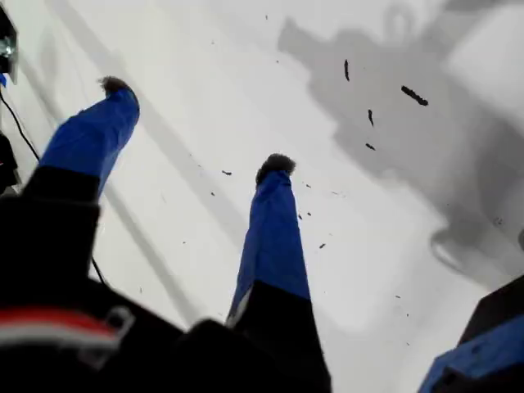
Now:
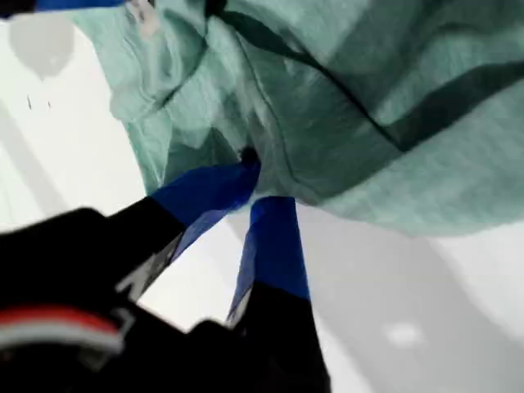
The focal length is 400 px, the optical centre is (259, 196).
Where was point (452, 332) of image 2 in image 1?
out of view
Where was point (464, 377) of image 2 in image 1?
out of view
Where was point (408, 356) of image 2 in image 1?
out of view
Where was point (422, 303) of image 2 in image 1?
out of view
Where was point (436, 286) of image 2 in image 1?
out of view
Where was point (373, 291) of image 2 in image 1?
out of view
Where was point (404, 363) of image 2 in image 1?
out of view
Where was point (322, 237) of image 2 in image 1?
out of view
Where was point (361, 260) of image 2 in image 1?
out of view
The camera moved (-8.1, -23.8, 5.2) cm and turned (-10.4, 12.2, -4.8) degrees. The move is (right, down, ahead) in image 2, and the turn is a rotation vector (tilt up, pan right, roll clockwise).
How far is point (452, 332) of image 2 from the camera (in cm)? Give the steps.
Same point in image 1: out of view, so can't triangulate
Depth by eye ~ 14.1 cm
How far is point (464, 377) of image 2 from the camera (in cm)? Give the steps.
Same point in image 1: out of view, so can't triangulate
Depth by eye ~ 14.9 cm
